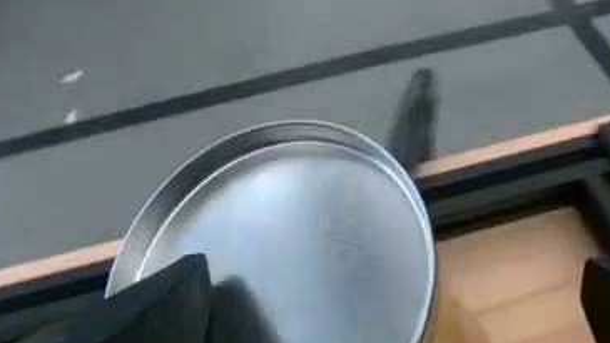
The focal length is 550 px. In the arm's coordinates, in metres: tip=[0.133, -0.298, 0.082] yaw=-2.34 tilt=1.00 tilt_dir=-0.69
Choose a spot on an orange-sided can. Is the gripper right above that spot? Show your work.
Orange-sided can: at (299, 305)
Where the gripper would land: (405, 277)
Offset right in the image ≈ -0.021 m
Offset up in the image ≈ -0.006 m
Image right, in the arm's axes = (cos(yaw), sin(yaw)) = (cos(-2.34), sin(-2.34)) = (-0.696, -0.718)
Image up, in the arm's axes = (-sin(yaw), cos(yaw)) = (0.718, -0.696)
Move = offset right * image right + offset up * image up = -0.021 * (-0.696, -0.718) + (-0.006) * (0.718, -0.696) = (0.010, 0.019) m
Goal = tip + move = (0.133, -0.298) + (0.010, 0.019) = (0.143, -0.279) m
Distance to move = sqrt(0.010^2 + 0.019^2) = 0.021 m
Lined up (within 0.02 m)? 0.021 >= 0.02, so no
